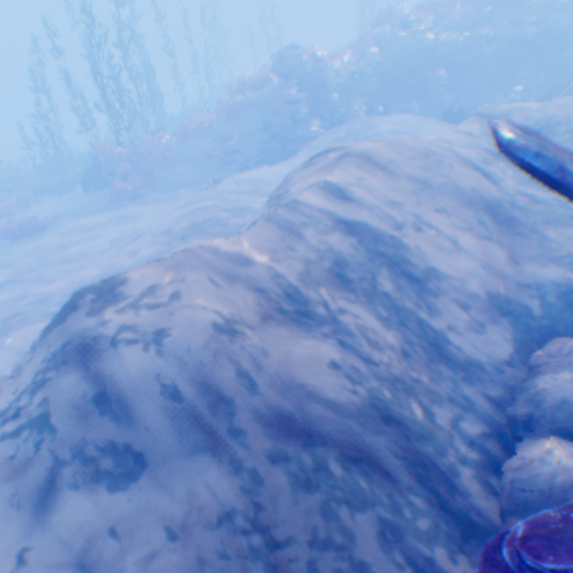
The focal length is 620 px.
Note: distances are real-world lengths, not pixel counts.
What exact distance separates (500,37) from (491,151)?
664 inches

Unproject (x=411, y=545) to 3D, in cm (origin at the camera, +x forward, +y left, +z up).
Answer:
(540, -111, -234)

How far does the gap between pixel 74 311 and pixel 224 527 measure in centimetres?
275

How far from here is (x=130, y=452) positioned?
501 cm

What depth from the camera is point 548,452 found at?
21.2 feet

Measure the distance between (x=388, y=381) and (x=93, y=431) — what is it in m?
3.09

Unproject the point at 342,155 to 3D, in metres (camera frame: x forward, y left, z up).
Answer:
(9.95, -0.77, 1.88)

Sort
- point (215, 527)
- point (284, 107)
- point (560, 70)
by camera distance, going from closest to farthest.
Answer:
point (215, 527), point (284, 107), point (560, 70)

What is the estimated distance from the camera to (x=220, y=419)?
5.24 m

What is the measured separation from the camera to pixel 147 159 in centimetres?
2579

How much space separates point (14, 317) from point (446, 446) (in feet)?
39.0

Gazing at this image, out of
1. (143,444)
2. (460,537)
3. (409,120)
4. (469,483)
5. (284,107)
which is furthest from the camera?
(284,107)

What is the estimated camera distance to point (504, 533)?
565 cm

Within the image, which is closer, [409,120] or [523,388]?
[523,388]

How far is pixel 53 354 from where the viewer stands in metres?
5.78

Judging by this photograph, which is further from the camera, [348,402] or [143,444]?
[348,402]

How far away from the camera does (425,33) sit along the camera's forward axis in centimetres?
2704

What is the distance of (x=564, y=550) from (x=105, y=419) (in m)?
3.96

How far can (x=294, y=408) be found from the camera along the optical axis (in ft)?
18.3

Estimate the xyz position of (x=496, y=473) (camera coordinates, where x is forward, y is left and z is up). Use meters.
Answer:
(6.62, -2.20, -2.02)

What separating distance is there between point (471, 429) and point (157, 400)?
355cm

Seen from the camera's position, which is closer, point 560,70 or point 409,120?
point 409,120

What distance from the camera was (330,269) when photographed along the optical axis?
23.9ft
